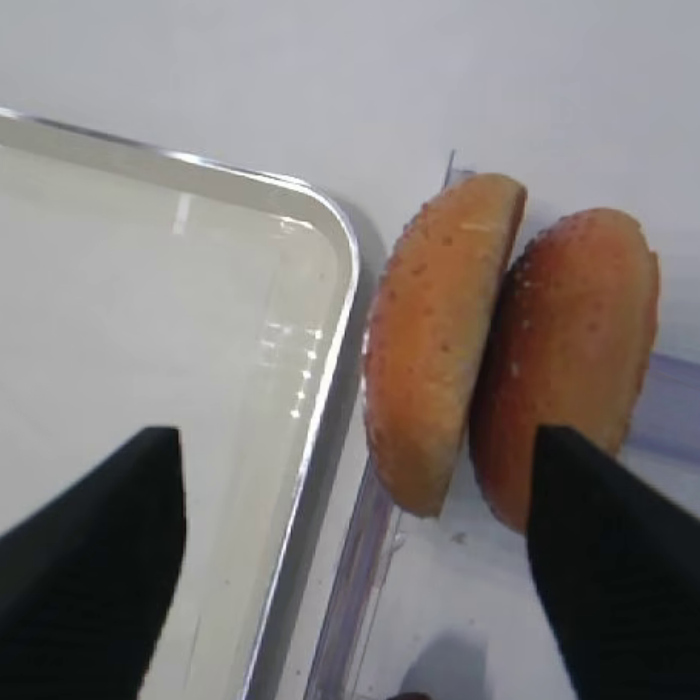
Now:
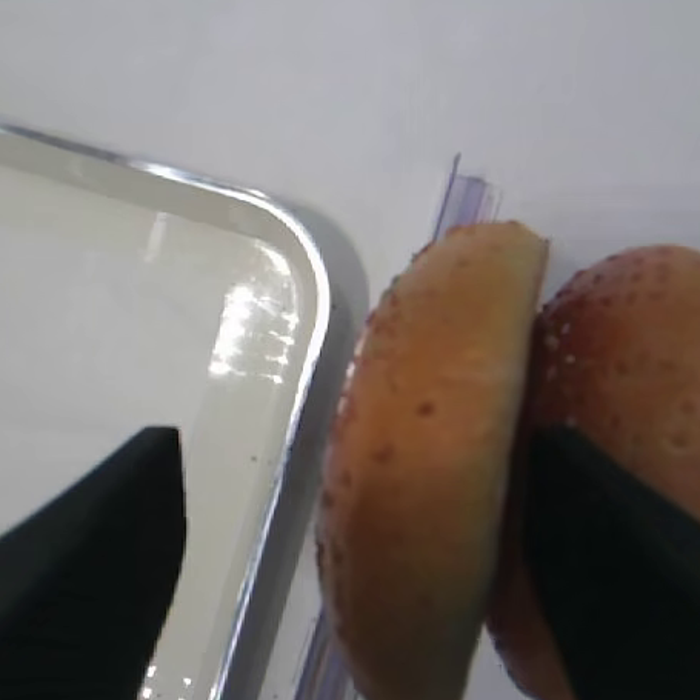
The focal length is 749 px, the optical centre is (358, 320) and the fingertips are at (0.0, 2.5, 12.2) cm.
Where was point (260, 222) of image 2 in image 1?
[298, 204]
